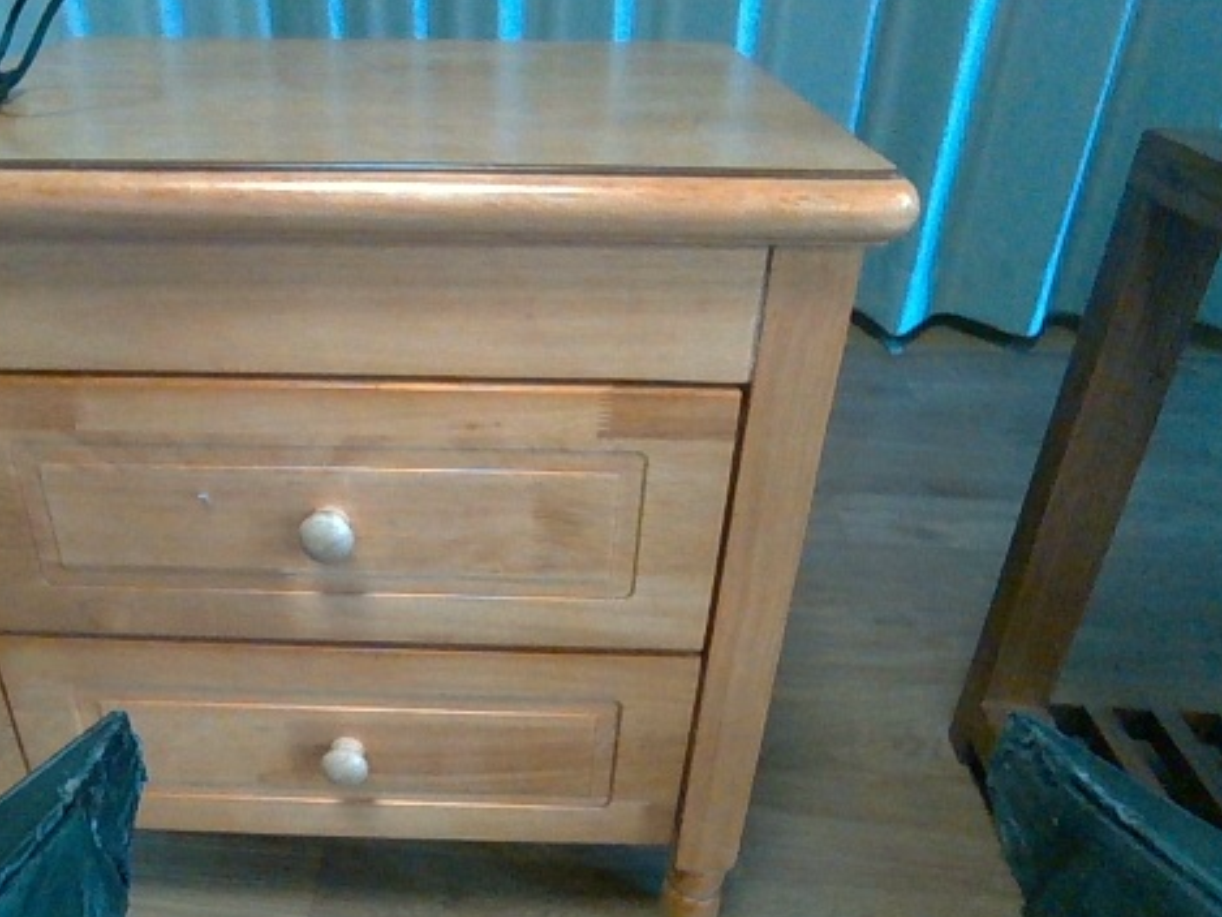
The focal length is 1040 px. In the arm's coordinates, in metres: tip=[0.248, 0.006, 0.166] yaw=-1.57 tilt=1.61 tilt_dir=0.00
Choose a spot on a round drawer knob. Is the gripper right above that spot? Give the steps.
Round drawer knob: pixel (329, 532)
Spot straight below the gripper: below the image
Offset right in the image ≈ -0.074 m
Offset up in the image ≈ 0.358 m
Image right, in the arm's axes = (cos(yaw), sin(yaw)) = (cos(-1.57), sin(-1.57)) = (0.001, -1.000)
Image up, in the arm's axes = (-sin(yaw), cos(yaw)) = (1.000, 0.001)
Move = offset right * image right + offset up * image up = -0.074 * (0.001, -1.000) + 0.358 * (1.000, 0.001) = (0.358, 0.074) m
Goal = tip + move = (0.248, 0.006) + (0.358, 0.074) = (0.606, 0.080) m
Distance to move = sqrt(0.358^2 + 0.074^2) = 0.366 m
Lined up (within 0.02 m)? 0.366 >= 0.02, so no
